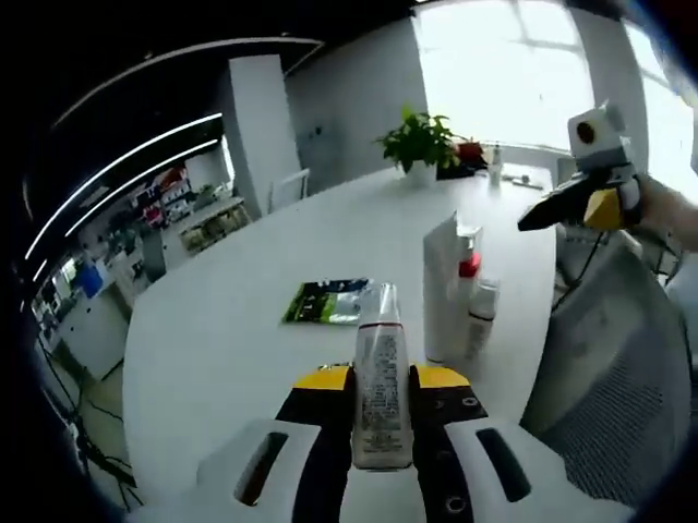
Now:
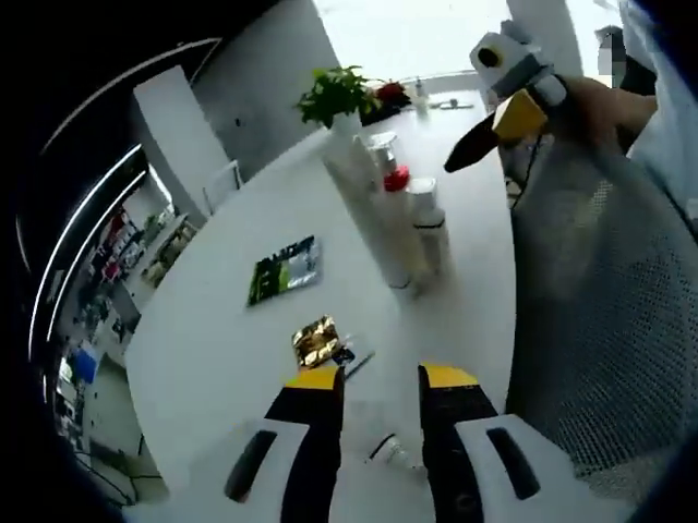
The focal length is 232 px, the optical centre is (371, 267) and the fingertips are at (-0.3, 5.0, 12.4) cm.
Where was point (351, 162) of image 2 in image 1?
[444, 245]
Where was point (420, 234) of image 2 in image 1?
[471, 322]
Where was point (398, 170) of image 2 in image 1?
[472, 258]
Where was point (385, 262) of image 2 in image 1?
[435, 338]
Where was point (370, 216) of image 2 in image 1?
[438, 292]
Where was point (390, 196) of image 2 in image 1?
[460, 281]
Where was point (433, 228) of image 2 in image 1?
[484, 320]
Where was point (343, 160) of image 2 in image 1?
[439, 242]
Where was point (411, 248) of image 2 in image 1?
[458, 332]
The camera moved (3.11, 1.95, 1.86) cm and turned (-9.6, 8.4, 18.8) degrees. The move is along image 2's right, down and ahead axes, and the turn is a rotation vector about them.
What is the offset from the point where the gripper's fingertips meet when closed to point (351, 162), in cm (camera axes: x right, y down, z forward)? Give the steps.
Same point in image 1: (444, 245)
Lens distortion: too large to triangulate
Depth by eye ~ 15.0 cm
Right of the camera ~ -1.4 cm
Down from the camera ~ -7.3 cm
Offset = (right, down, depth) - fingertips = (-1.4, -7.3, 15.0) - (-0.3, 5.0, 12.4) = (-1.1, -12.3, 2.6) cm
Would the fingertips close on that exact spot? no
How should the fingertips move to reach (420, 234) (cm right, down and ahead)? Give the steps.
Same point in image 1: (471, 322)
Lens distortion: too large to triangulate
Depth by eye ~ 22.0 cm
Right of the camera ~ 4.8 cm
Down from the camera ~ -3.2 cm
Offset = (right, down, depth) - fingertips = (4.8, -3.2, 22.0) - (-0.3, 5.0, 12.4) = (5.1, -8.2, 9.6) cm
Would the fingertips close on that exact spot? no
